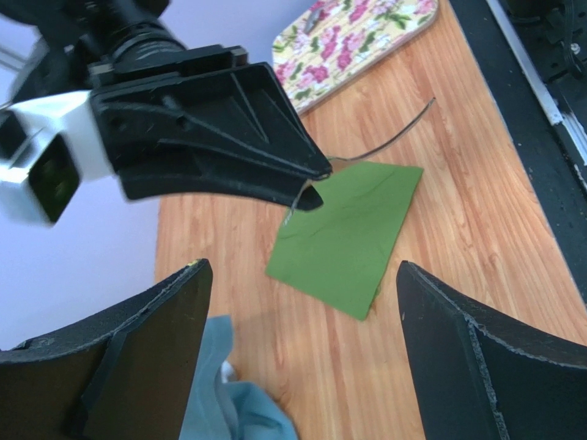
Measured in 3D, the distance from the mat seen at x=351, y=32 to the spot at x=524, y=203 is 16.1in.
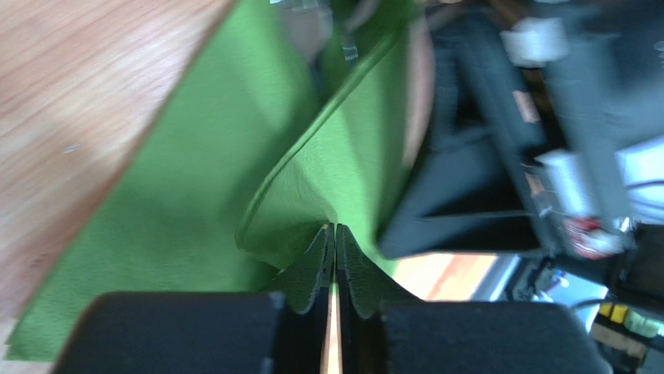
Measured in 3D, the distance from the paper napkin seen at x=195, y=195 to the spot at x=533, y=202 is 4.8in.
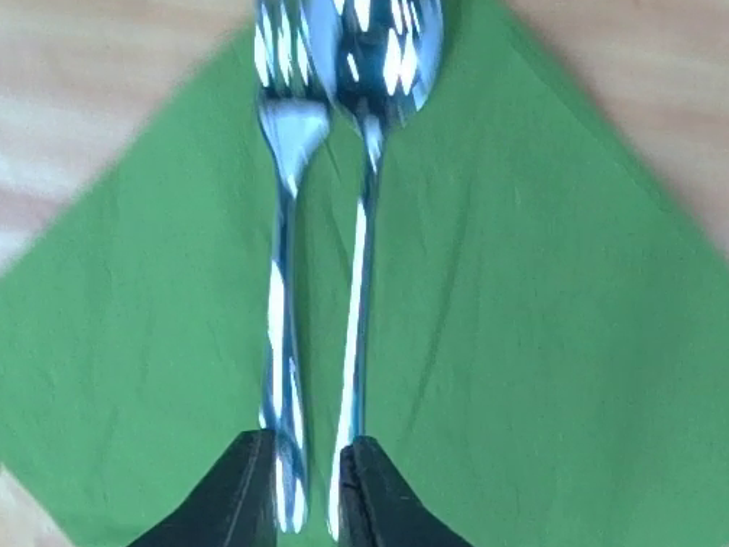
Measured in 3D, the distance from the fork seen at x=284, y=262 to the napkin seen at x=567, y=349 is 3.3in.
